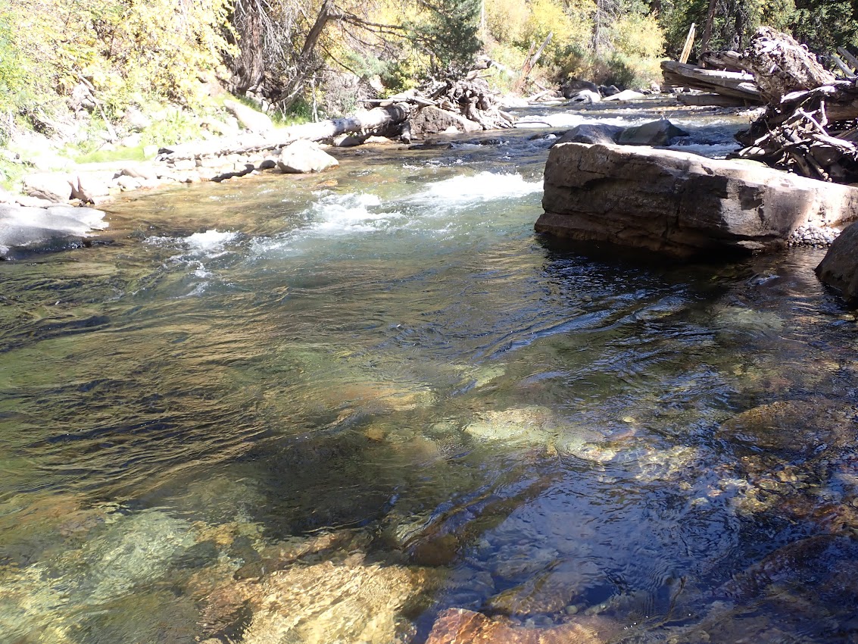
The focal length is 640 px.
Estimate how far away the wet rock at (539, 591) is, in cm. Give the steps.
Endpoints: (487, 601), (580, 589)
Real size ≈ 33.7 cm
Size in pixels = √((580 - 487)² + (601 - 589)²) = 94 px
Distance from the camera = focal length · real size / size in pixels = 640 · 33.7 / 94 = 229.4 cm
